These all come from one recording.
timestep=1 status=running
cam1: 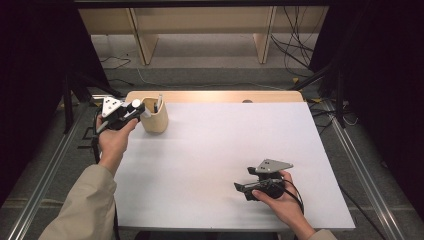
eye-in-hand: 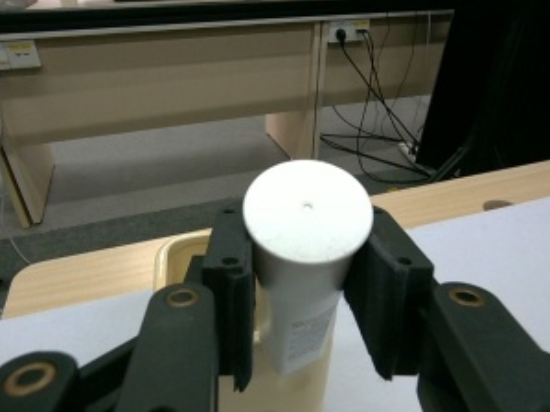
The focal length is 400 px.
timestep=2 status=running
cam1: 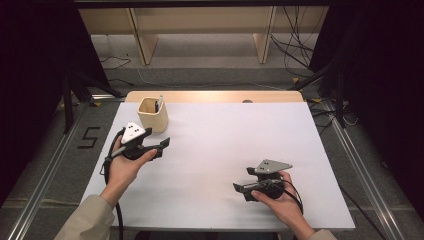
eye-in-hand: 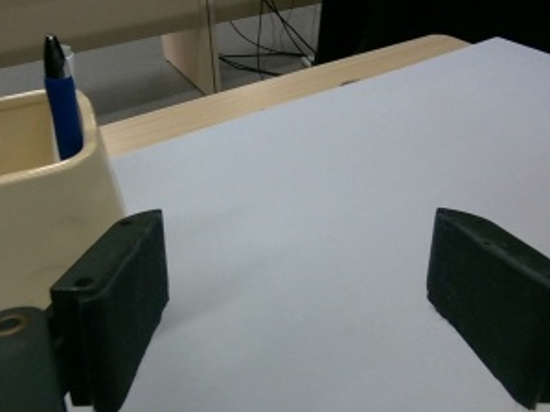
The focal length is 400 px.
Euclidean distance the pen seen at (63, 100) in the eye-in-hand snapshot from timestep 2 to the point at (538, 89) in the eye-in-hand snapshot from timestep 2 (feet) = 1.6
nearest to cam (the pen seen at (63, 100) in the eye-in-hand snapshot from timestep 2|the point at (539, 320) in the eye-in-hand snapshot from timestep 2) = point at (539, 320) in the eye-in-hand snapshot from timestep 2
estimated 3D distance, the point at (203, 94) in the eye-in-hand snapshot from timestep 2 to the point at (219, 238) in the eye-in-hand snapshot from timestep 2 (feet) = 5.5
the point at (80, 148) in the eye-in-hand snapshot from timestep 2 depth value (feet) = 0.6
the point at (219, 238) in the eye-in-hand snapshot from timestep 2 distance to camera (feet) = 1.0
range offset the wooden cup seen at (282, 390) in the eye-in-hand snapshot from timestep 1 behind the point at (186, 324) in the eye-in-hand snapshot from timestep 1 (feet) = 0.4
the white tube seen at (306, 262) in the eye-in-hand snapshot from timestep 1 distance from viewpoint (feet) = 0.3
